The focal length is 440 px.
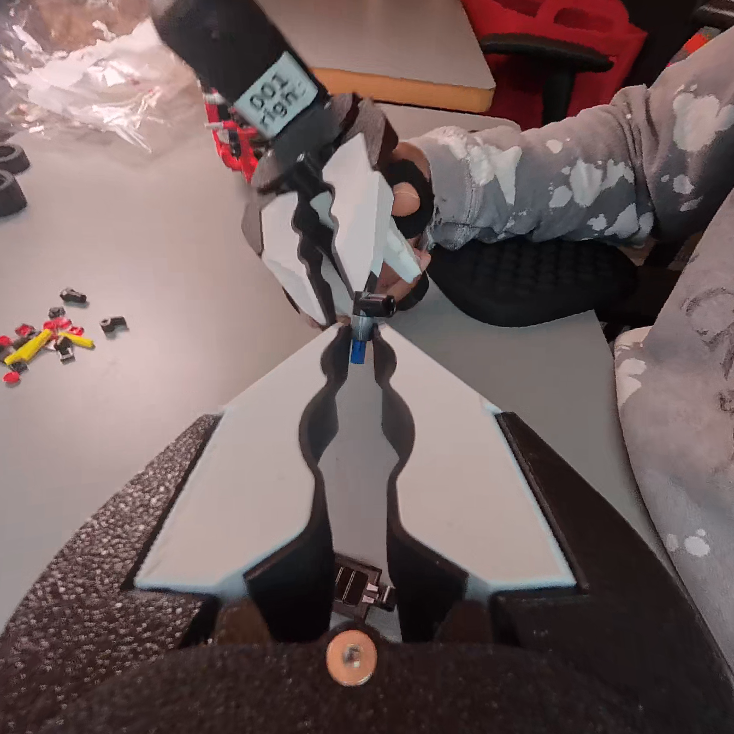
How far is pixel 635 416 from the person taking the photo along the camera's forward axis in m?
0.27

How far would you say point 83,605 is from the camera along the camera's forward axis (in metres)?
0.06

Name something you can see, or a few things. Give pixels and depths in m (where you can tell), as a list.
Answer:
- blue pin [356, 353]
- small grey-and-black connector [373, 305]: 0.155 m

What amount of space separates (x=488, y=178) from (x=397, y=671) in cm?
34.3

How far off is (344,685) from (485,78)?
0.77 metres

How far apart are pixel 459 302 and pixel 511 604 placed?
0.986ft

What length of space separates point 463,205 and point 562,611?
1.041 ft

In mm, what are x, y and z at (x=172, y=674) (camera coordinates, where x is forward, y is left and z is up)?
(49, 22, -35)

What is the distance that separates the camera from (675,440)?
24.1 cm

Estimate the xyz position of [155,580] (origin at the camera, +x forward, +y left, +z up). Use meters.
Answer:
(0.063, 0.031, -0.031)

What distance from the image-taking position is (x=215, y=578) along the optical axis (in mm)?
63

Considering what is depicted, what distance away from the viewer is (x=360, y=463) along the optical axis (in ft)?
0.82

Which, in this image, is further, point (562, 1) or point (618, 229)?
point (562, 1)

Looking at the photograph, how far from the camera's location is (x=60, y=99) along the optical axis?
46.6cm

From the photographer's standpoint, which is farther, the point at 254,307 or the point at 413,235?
the point at 254,307

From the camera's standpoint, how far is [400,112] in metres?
0.62

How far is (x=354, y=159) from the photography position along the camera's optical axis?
0.673 ft

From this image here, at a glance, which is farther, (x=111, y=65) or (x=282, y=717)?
(x=111, y=65)
